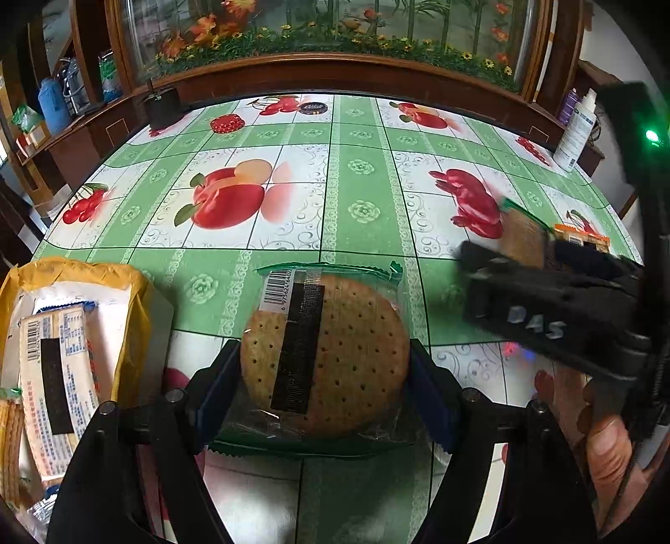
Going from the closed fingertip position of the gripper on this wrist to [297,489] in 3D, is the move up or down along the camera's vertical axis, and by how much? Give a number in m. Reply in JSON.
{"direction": "down", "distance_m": 0.060}

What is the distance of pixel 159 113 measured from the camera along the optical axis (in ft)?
0.882

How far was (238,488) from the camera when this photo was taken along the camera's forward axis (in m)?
0.082

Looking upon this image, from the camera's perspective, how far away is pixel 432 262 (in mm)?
151

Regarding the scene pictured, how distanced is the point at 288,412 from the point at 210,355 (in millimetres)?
54

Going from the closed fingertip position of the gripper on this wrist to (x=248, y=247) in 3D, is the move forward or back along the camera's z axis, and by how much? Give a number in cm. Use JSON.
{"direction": "forward", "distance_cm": 2.7}

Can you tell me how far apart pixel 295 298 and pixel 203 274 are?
0.222 feet

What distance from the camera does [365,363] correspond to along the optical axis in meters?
0.098

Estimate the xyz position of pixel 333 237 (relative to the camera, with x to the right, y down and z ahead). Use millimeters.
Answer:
(7, -23, 161)

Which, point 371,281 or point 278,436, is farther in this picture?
point 371,281

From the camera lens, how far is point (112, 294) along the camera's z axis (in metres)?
0.115

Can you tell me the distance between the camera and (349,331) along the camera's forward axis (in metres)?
0.106

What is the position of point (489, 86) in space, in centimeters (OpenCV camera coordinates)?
(70.7, -79.5, 69.1)

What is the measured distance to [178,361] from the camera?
11.5cm

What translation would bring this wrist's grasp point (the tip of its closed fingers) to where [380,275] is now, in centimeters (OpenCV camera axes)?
(3.0, -3.4, 0.2)

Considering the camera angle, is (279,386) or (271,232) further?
(271,232)

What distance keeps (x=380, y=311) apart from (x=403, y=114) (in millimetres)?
298

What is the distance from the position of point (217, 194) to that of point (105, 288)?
113 mm

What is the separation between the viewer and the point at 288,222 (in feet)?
0.553

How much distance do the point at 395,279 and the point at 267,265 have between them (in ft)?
0.242

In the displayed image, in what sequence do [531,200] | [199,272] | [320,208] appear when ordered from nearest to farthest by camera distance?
[199,272]
[320,208]
[531,200]

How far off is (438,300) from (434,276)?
0.017 metres

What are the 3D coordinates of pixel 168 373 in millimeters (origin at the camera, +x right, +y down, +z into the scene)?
(-80, 52, 111)

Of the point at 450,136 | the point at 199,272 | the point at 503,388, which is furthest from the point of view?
the point at 450,136

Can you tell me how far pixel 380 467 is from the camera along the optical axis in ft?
0.294

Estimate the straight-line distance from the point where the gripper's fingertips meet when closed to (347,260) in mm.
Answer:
50
